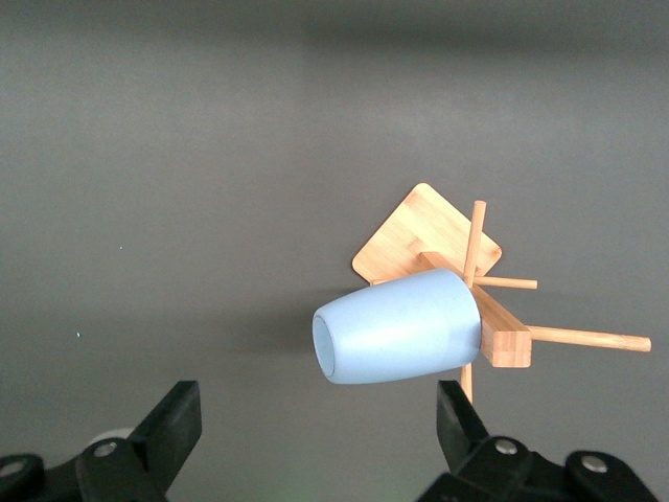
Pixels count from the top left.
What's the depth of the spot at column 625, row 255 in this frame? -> Somewhere near 580 mm.
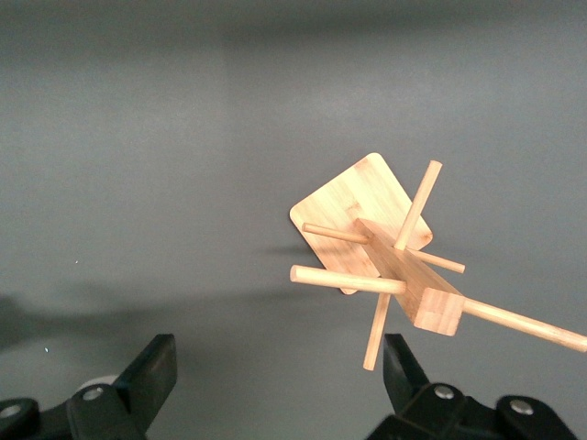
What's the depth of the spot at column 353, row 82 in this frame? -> Somewhere near 511 mm.
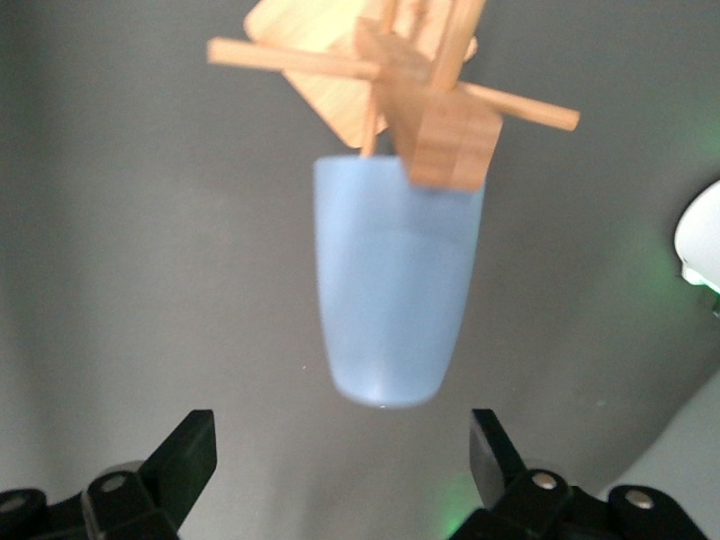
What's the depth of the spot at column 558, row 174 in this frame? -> Somewhere near 511 mm.
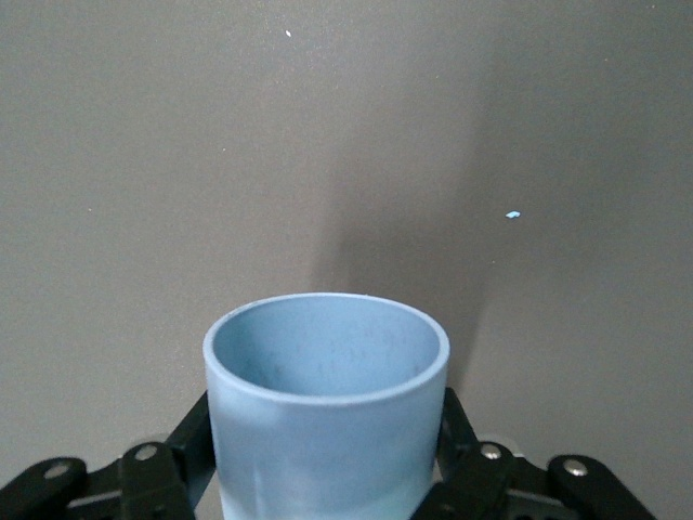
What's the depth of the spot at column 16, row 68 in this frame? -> Somewhere near 238 mm.
